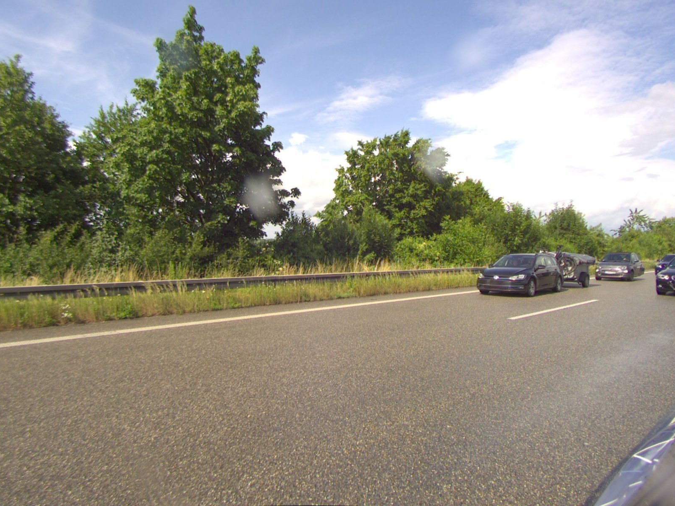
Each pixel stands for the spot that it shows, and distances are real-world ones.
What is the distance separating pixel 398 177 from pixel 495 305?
18261 millimetres

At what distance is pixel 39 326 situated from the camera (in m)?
7.65

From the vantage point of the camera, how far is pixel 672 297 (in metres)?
13.8

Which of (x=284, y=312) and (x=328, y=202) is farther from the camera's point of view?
(x=328, y=202)

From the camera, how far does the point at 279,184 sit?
14.8 metres

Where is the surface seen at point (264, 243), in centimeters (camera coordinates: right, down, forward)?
(-277, -34, 1565)

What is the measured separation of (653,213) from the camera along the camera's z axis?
73.8m

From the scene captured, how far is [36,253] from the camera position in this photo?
35.7ft

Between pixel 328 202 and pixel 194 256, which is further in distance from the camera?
pixel 328 202

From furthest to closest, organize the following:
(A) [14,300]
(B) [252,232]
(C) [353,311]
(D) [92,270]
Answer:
1. (B) [252,232]
2. (D) [92,270]
3. (C) [353,311]
4. (A) [14,300]

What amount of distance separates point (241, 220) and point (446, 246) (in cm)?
1368

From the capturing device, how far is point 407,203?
29490 millimetres

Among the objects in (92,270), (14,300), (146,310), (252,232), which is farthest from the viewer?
(252,232)

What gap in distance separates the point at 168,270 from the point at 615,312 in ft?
36.5

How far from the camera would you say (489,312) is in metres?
10.2

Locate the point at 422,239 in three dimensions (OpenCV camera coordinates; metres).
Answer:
(4.92, -0.78, 24.84)

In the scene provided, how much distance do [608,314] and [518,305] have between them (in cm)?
199

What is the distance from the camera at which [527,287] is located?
1415 cm

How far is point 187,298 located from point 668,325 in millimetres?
10235

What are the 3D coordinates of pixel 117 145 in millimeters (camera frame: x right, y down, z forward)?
(-6545, -3078, 12042)

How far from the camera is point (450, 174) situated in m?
31.2

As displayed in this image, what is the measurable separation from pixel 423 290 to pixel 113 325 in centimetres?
1088

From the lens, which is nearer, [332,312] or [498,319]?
[498,319]
